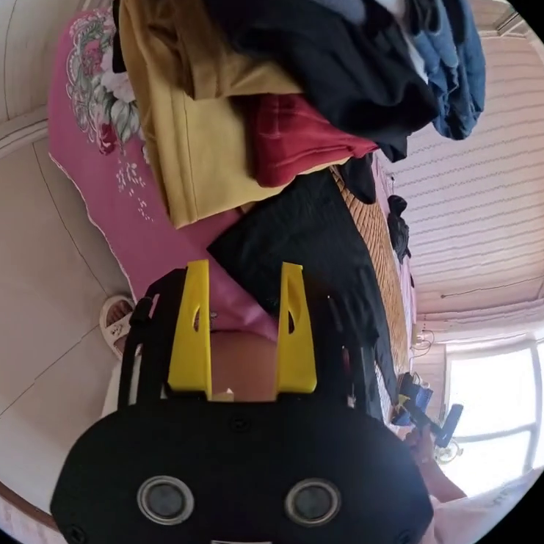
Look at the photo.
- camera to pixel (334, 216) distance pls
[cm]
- Somewhere near 40cm.
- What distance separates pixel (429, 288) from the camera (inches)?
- I'd say 90in.
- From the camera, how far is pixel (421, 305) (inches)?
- Looks like 97in.
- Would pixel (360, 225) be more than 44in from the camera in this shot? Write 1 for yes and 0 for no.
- 0
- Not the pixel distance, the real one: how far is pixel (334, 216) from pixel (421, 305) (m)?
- Straight line: 2.90m.
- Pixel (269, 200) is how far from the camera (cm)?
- I'd estimate 26cm.
